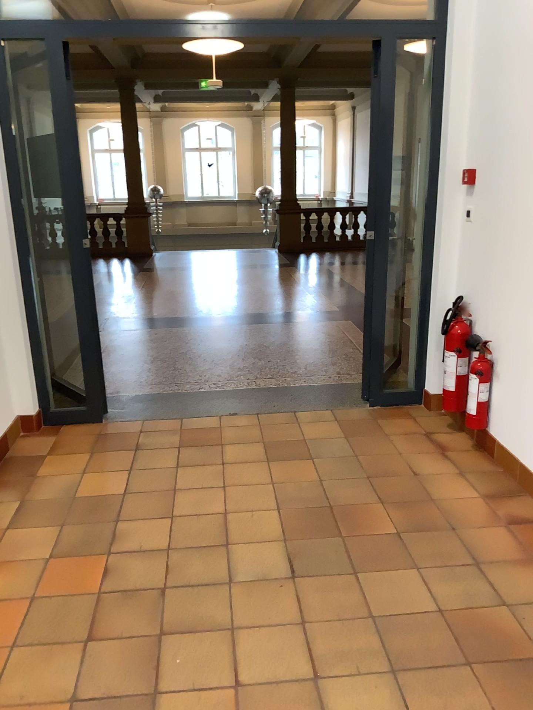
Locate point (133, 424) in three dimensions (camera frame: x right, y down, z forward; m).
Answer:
(-0.86, 0.50, 3.83)

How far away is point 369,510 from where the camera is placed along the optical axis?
280cm

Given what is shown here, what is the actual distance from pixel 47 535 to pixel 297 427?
1646 millimetres

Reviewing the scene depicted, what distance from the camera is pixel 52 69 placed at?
136 inches

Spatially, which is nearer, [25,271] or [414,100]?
[25,271]

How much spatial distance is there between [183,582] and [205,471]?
2.98 ft

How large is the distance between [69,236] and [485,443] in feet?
9.59

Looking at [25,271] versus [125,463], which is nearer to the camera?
[125,463]

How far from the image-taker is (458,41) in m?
3.36

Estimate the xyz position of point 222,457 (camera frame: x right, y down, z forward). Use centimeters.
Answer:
(-24, 63, 334)

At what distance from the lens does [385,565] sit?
2.40 m

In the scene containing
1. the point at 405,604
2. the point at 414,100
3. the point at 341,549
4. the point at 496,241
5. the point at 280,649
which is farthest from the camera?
the point at 414,100

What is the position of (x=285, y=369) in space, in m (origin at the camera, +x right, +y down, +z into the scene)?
(0.17, 0.18, 4.88)

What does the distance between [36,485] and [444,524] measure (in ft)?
6.70

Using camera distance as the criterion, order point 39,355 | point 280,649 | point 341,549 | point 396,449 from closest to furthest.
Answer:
point 280,649, point 341,549, point 396,449, point 39,355

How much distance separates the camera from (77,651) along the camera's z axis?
6.52 feet

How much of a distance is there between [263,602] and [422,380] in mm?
2293

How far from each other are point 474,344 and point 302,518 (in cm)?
139

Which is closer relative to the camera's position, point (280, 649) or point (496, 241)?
point (280, 649)

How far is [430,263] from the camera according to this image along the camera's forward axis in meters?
3.82

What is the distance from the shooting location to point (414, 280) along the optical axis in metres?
4.44

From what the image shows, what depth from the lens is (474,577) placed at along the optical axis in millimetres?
2324

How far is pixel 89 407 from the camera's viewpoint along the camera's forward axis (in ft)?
12.9
